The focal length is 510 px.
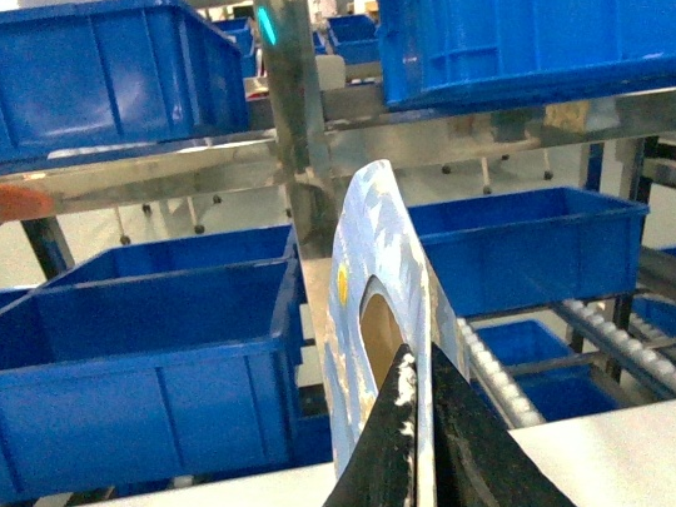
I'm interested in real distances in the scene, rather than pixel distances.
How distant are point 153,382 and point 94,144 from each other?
1.055ft

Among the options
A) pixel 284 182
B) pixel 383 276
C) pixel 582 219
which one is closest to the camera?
pixel 383 276

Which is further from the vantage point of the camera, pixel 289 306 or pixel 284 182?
pixel 289 306

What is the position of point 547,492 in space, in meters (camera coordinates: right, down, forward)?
(0.027, 0.030, 0.062)

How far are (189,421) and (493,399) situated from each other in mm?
413

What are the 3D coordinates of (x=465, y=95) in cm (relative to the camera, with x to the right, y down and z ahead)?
(10.3, -12.8, 40.0)

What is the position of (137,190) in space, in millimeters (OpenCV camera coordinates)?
(-164, -52, 422)

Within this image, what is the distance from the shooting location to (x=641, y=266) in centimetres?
102.4

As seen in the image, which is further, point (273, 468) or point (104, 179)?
point (273, 468)

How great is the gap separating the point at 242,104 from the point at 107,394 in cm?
61.4

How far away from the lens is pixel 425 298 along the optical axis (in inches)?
3.90

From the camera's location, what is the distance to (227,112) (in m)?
0.874

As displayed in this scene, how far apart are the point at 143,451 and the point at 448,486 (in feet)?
2.028

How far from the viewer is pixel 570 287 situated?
965 mm

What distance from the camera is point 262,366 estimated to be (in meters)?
0.581

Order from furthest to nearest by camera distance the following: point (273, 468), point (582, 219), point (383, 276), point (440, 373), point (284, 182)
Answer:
point (582, 219), point (273, 468), point (284, 182), point (383, 276), point (440, 373)

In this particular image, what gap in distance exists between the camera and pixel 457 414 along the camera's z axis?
0.075 meters

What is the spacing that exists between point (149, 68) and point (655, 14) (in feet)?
1.833

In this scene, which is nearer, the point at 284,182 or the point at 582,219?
the point at 284,182

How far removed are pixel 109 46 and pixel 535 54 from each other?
0.518 m

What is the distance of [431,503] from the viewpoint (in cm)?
6.6

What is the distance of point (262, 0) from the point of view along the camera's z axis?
0.355 meters

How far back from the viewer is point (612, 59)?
0.374 metres
